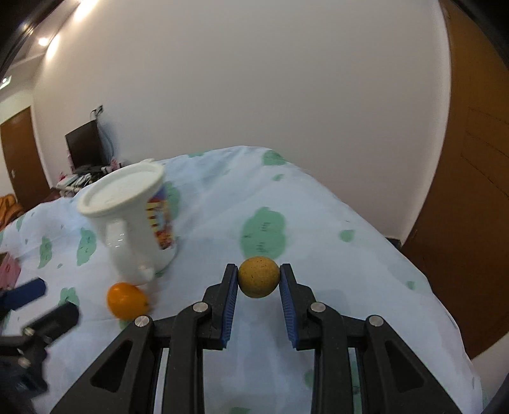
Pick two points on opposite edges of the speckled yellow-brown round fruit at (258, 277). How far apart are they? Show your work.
Physical size ≈ 2.6 cm
Edges: (258, 256), (258, 298)
Size in pixels = 298 - 256 = 42 px
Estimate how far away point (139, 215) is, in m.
0.151
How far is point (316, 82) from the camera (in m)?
0.795
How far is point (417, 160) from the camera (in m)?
0.852
